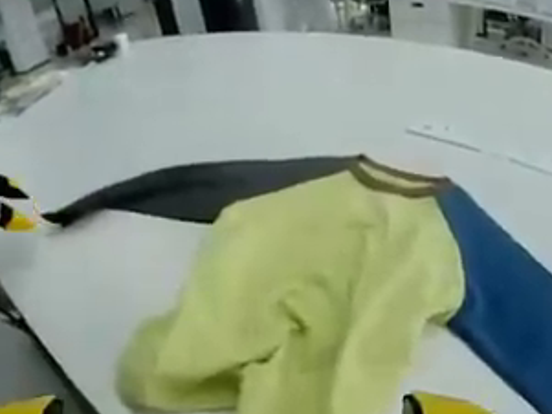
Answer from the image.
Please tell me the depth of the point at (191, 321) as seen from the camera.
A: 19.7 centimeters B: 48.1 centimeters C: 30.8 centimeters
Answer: C
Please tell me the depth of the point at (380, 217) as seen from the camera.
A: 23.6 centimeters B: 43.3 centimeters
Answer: B
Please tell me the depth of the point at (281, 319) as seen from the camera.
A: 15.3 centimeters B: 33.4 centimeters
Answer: B
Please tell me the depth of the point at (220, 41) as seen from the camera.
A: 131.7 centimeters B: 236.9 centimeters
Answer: A
